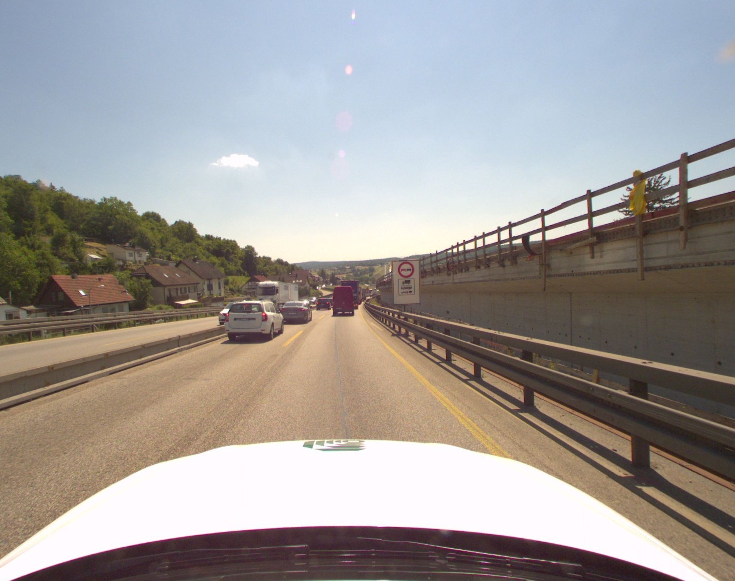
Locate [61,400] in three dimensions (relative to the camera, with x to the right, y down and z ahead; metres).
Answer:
(-4.86, 1.72, 5.48)

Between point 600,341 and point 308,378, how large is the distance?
1008cm

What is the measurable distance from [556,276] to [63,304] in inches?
2454

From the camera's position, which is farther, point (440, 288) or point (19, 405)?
point (440, 288)

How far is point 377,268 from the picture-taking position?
56.7 feet

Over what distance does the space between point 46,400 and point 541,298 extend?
52.7ft

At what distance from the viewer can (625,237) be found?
10.2 m

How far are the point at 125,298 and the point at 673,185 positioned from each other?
6753 centimetres

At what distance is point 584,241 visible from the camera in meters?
11.3

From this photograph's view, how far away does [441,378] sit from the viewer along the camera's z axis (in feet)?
24.6

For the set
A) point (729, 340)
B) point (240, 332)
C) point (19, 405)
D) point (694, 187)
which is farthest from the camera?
point (240, 332)

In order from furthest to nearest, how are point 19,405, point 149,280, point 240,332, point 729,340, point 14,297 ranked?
point 149,280 → point 14,297 → point 240,332 → point 729,340 → point 19,405

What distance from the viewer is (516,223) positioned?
15434 mm

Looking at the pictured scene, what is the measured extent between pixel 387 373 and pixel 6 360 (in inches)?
408

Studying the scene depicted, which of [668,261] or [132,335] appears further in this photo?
[132,335]

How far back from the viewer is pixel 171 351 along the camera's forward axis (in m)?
10.4

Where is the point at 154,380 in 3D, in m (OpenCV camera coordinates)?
(-4.23, 1.77, 7.04)

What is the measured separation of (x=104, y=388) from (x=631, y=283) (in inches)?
495

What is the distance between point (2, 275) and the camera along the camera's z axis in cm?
4698

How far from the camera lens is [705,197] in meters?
7.98

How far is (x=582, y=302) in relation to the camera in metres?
13.6

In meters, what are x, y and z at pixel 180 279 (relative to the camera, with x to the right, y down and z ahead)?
(-38.44, -2.17, 73.84)

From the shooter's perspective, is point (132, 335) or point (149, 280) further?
point (149, 280)
